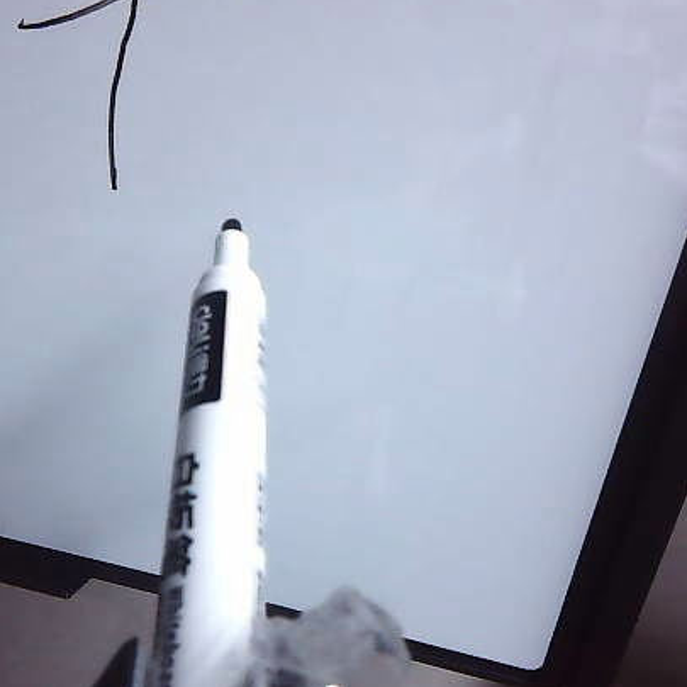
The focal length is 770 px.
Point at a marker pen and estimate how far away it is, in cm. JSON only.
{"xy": [214, 560], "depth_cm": 9.9}
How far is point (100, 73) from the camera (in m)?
0.401
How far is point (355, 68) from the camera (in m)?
0.373
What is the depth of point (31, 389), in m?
0.492
